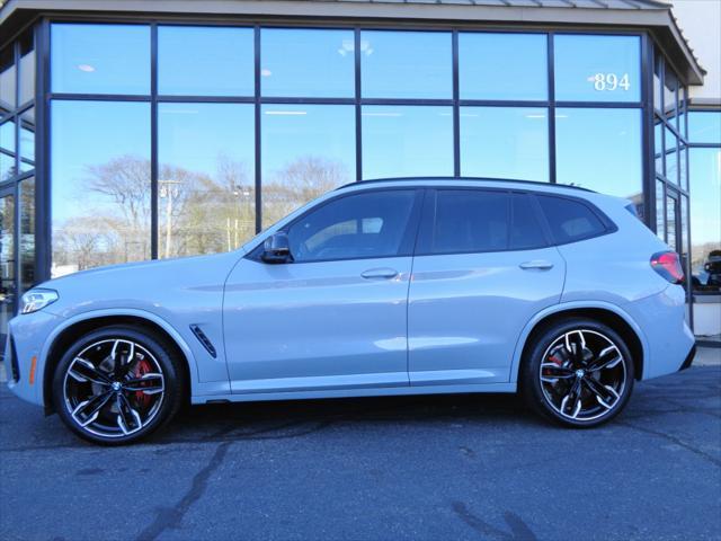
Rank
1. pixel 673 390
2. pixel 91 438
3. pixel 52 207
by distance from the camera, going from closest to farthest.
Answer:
1. pixel 91 438
2. pixel 673 390
3. pixel 52 207

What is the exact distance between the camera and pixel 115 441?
151 inches

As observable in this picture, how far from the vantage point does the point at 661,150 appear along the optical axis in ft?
31.2

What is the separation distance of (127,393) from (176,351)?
410 millimetres

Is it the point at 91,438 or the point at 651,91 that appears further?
the point at 651,91

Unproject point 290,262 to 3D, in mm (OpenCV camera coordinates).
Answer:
(-483, -58, 3979)

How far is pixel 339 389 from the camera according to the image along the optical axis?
393 centimetres

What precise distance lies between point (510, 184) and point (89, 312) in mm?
3141

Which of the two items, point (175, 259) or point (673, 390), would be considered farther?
point (673, 390)

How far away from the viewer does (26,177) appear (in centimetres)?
822

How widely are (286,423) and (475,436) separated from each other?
1.42 metres

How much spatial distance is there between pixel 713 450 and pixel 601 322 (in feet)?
3.51

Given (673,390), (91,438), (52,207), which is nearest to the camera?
(91,438)

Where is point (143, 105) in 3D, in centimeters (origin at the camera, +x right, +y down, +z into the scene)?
(-300, -228, 802)

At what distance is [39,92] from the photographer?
775 centimetres

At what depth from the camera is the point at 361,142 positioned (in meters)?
8.37

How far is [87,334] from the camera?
3.88 metres

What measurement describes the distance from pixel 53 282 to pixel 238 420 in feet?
5.49

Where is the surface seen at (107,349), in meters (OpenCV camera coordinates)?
(-1.68, 0.53, 3.86)

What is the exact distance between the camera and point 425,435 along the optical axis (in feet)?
13.4

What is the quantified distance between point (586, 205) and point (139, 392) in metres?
3.49

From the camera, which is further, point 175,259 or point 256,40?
point 256,40

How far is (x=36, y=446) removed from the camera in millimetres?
3943
